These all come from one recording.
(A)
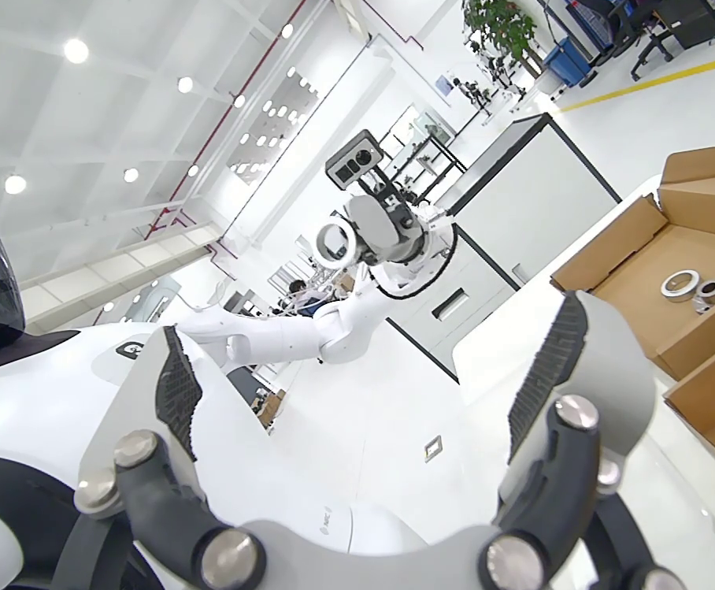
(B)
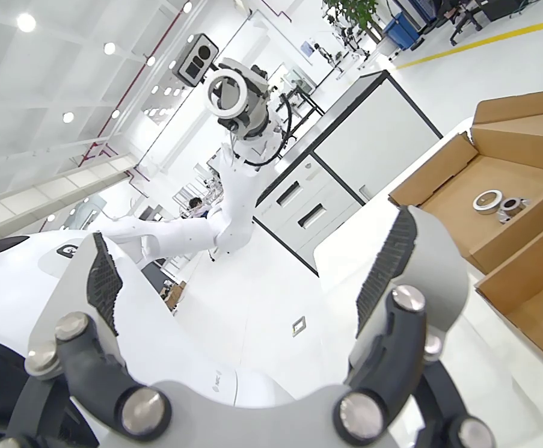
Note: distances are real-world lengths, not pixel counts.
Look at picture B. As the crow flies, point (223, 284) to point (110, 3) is 4.26 m.
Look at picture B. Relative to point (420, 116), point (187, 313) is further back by 3.15 m.
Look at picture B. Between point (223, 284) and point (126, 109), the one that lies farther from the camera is point (126, 109).
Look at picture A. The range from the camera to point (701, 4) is 2.48 m.
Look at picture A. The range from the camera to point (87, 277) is 5.08 m.
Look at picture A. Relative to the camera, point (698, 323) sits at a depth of 0.36 m.
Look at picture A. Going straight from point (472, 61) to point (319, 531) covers 6.10 m.
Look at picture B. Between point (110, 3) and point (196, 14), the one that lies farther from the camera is point (196, 14).
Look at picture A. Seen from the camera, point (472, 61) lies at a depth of 5.16 m.
